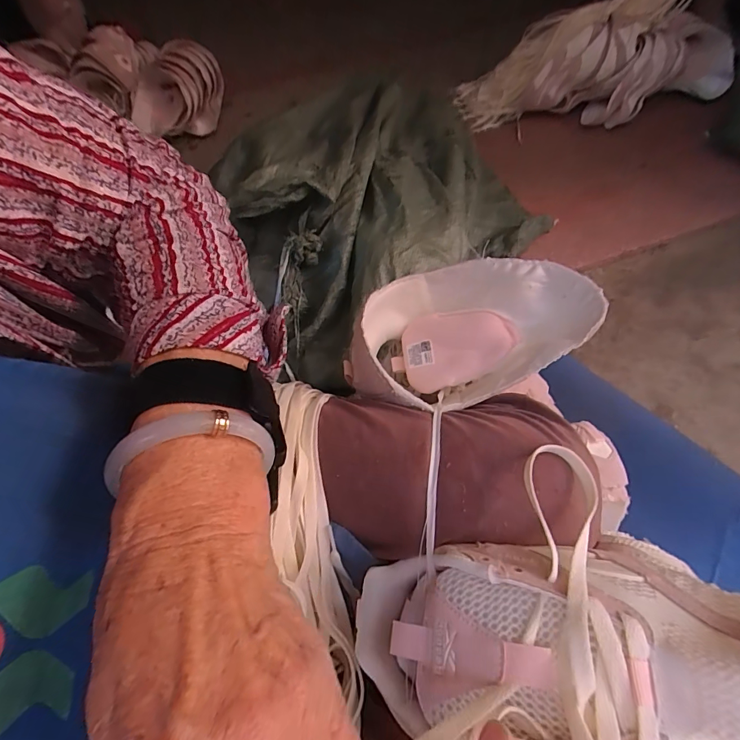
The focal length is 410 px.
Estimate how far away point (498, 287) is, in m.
0.338
